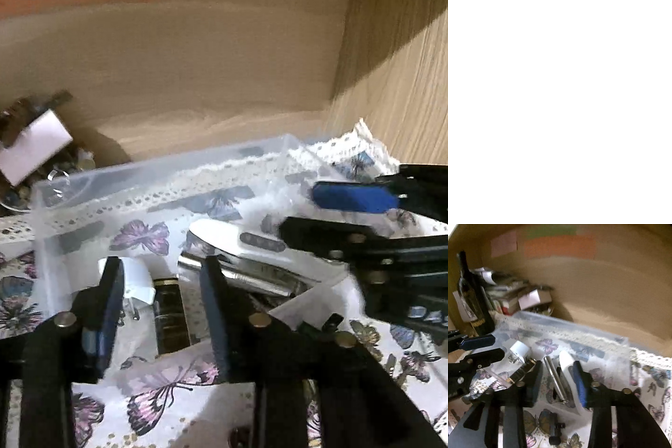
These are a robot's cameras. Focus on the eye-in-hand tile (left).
> The point at 68,276 is it farther from camera than the point at 309,143? Yes or no?
No
> Checking: how far is the point at 57,84 from my camera right now?
23.7 centimetres
> i need the depth for the point at 190,136
37.5 centimetres
> How far away from the viewer does the point at 254,247 sit?
25.1 centimetres
